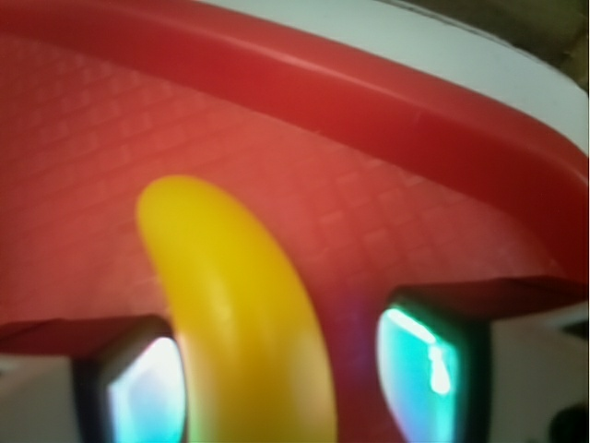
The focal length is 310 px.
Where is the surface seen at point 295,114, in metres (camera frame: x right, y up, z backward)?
(0.004, 0.031, -0.084)

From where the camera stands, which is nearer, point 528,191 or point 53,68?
point 528,191

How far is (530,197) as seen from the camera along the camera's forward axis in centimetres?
7.3

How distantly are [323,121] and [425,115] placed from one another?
1.01 inches

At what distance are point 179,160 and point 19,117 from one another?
5.8 centimetres

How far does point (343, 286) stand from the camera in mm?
77

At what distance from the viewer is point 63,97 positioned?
0.091 metres

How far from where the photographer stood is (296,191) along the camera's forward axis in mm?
82

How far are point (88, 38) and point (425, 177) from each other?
11.1cm

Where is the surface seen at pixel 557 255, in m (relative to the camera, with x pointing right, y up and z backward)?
(0.075, -0.008, -0.076)

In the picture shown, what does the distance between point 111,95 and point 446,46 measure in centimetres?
11.1

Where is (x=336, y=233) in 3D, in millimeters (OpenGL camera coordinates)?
(15, -2, -80)

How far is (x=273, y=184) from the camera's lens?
0.083m

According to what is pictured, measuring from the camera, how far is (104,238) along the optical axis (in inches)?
3.16

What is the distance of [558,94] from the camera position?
0.092 meters

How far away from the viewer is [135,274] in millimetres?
78

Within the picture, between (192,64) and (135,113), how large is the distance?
0.89 inches

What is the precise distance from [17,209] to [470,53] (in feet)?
0.495

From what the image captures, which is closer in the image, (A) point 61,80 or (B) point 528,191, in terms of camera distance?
(B) point 528,191

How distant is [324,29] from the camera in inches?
3.90
